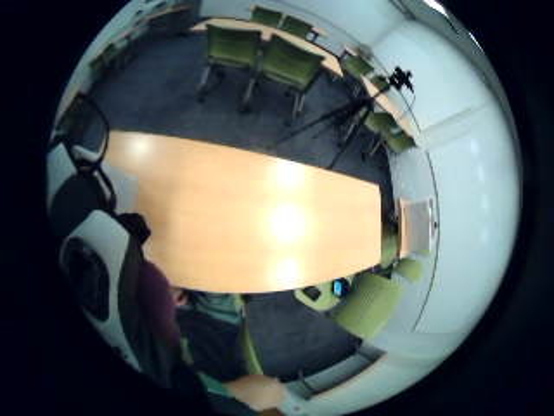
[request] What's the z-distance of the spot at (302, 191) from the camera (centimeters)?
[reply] Close to 43.4 cm.
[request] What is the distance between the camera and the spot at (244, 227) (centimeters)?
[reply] About 35.4 cm.
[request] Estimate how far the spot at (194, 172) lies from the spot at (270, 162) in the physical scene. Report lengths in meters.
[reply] Somewhere around 0.231 m.
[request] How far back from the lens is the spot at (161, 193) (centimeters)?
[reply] That's 28.2 cm.
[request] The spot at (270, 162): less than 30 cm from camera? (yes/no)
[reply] no
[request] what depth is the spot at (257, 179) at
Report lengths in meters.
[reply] Around 0.384 m.
